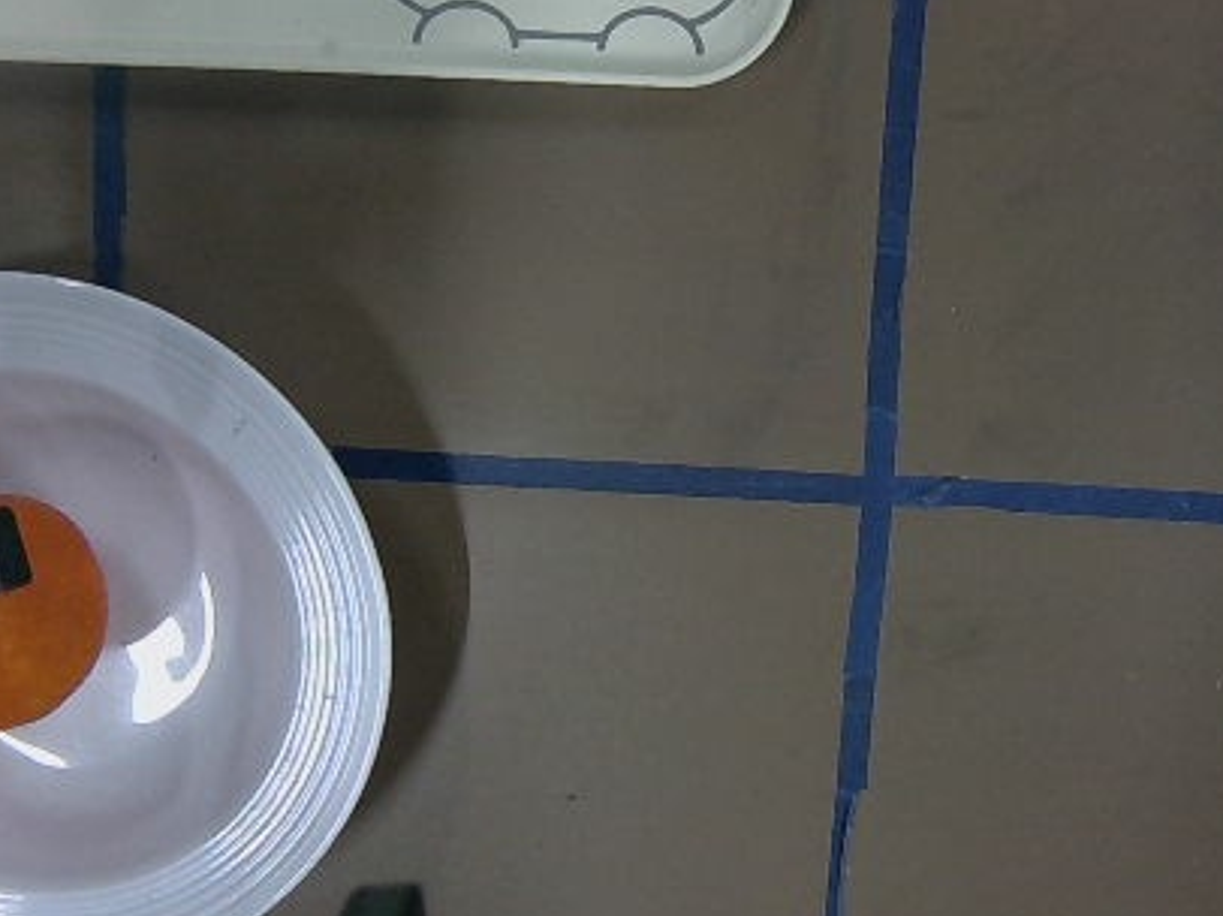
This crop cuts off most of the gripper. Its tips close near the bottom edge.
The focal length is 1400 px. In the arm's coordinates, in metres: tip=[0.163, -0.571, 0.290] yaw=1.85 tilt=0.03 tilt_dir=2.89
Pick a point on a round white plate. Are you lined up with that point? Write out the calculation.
Round white plate: pixel (94, 842)
Spot straight below the gripper: (768, 504)
Offset right in the image ≈ -0.221 m
Offset up in the image ≈ -0.103 m
Image right, in the arm's axes = (cos(yaw), sin(yaw)) = (cos(1.85), sin(1.85)) = (-0.276, 0.961)
Image up, in the arm's axes = (-sin(yaw), cos(yaw)) = (-0.961, -0.276)
Move = offset right × image right + offset up × image up = -0.221 × (-0.276, 0.961) + (-0.103) × (-0.961, -0.276) = (0.160, -0.184) m
New position = tip + move = (0.163, -0.571) + (0.160, -0.184) = (0.323, -0.755) m
Distance to move = √(0.160² + (-0.184)²) = 0.244 m
Lined up (within 0.02 m)? 0.244 ≥ 0.02, so no
